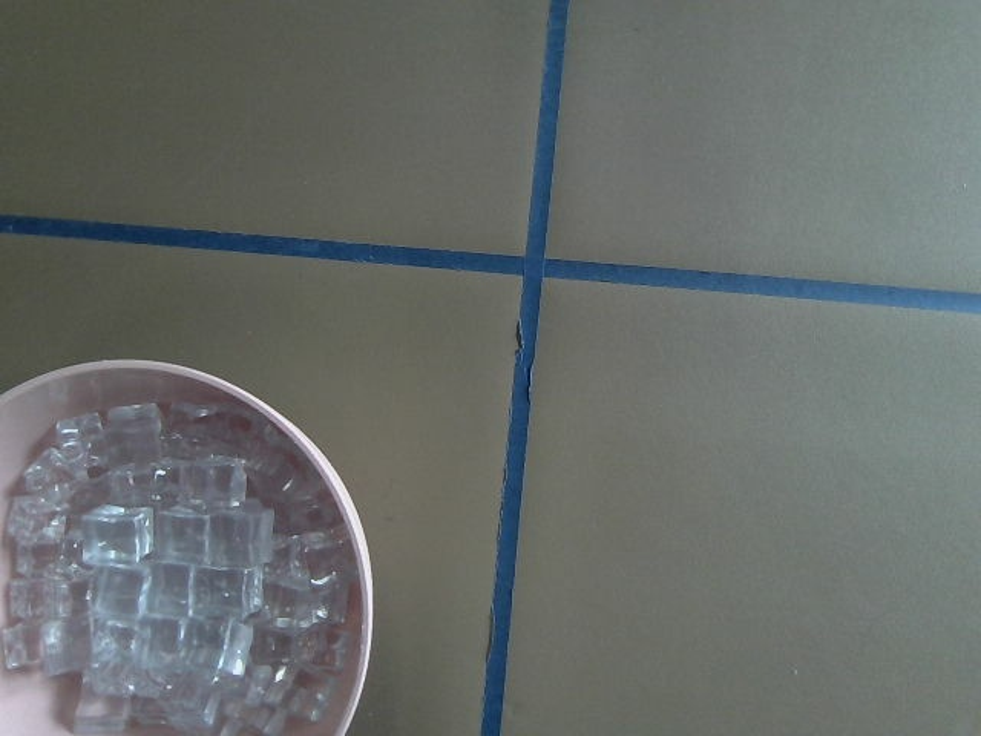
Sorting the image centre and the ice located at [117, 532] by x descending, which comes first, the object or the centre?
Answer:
the centre
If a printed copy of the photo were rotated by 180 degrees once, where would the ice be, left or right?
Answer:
right
